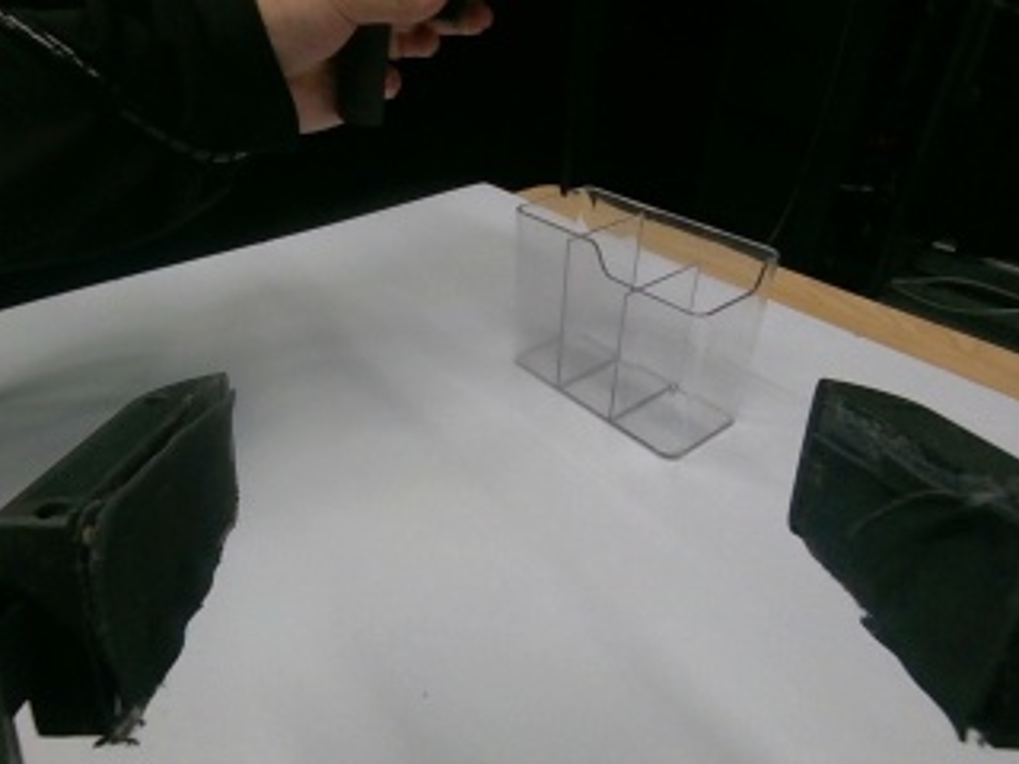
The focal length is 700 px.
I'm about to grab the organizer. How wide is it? ~13.5 cm.
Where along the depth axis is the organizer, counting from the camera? ~33.6 cm.
